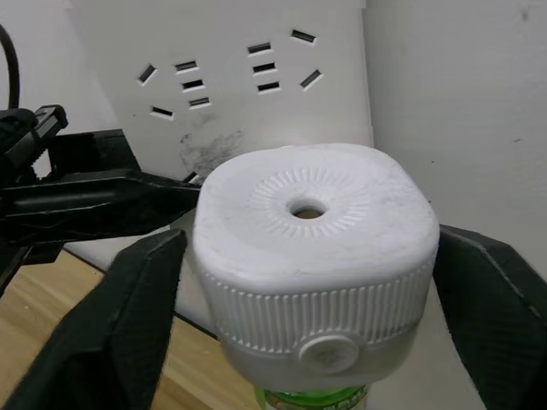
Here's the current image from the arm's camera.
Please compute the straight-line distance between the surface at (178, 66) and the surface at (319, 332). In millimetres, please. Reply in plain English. The estimated distance from the surface at (319, 332) to the surface at (178, 66) is 85 mm.
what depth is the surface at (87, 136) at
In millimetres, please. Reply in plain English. The depth of the surface at (87, 136) is 157 mm.
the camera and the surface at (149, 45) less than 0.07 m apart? no
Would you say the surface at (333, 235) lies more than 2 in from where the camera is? yes
